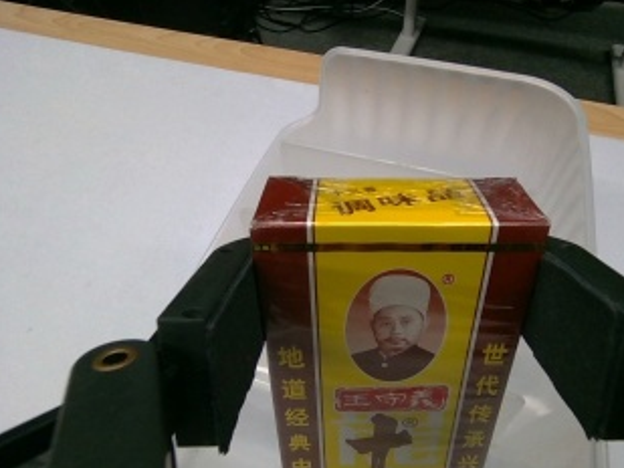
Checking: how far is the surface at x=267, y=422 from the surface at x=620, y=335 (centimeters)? Around 17.2 centimeters
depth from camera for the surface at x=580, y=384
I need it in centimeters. Around 7.0 centimeters
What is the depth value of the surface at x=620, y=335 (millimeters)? Around 61 millimeters
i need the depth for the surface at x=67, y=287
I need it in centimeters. Around 25.6 centimeters
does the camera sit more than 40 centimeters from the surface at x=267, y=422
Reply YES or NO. NO
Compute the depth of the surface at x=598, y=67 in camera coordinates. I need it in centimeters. Around 149.4 centimeters
